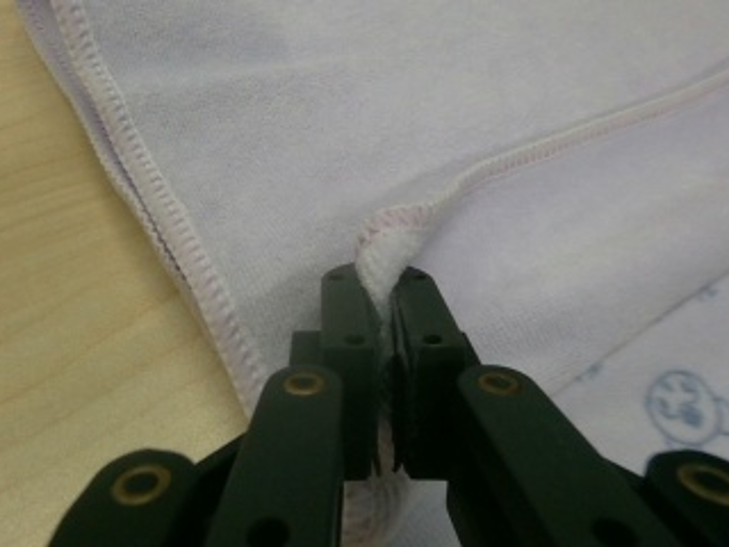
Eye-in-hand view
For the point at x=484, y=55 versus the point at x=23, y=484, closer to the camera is the point at x=23, y=484.
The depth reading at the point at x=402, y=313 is 8.6cm.
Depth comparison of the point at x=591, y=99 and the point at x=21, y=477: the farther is the point at x=591, y=99.
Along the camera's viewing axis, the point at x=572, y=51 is 19.2cm out.
